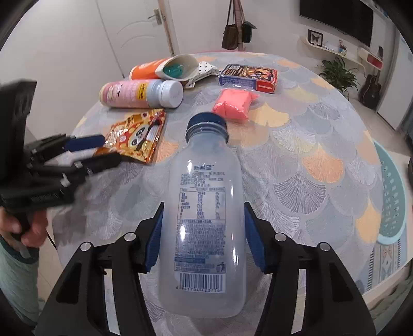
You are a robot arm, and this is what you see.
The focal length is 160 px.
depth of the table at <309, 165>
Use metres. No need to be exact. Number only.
0.14
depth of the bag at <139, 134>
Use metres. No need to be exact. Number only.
0.19
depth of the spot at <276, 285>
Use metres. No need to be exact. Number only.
0.04
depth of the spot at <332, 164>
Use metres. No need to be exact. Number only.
0.13
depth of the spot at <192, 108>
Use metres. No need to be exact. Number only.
0.21
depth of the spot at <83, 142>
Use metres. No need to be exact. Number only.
0.16
